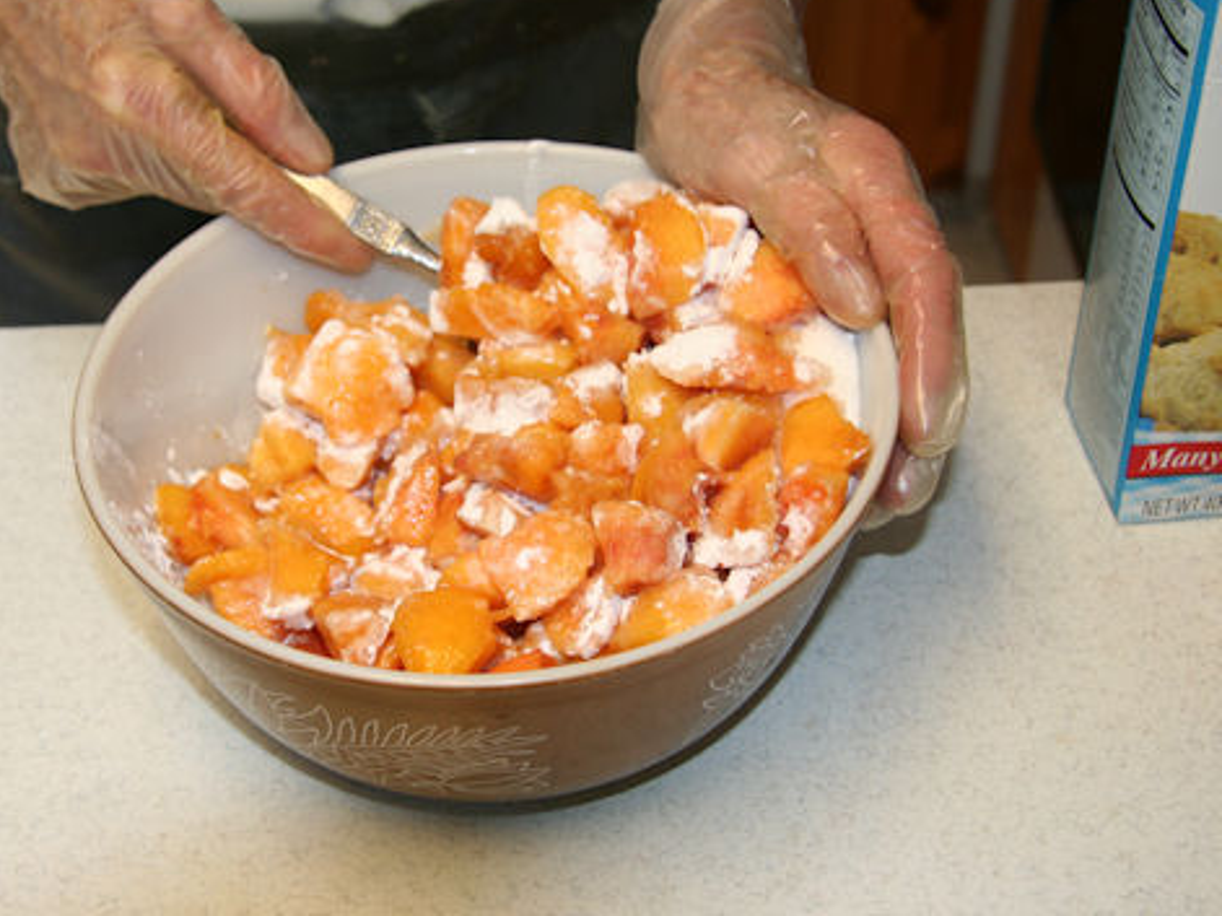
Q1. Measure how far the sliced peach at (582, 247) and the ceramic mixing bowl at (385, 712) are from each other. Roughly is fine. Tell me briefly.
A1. Roughly 20 cm in a straight line.

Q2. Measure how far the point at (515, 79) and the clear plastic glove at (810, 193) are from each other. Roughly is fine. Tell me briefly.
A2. Roughly 25 cm in a straight line.

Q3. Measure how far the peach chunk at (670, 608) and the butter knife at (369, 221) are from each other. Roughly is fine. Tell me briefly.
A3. Roughly 21 cm in a straight line.

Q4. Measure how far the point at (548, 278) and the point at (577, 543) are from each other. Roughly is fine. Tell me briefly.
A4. Roughly 12 cm in a straight line.

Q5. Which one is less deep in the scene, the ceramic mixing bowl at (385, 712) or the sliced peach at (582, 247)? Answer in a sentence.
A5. I'd say the ceramic mixing bowl.

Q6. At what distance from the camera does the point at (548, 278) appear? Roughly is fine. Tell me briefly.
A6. About 85 cm.

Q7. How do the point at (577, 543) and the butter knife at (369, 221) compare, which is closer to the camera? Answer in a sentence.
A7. It looks like the point at (577, 543) is nearer.

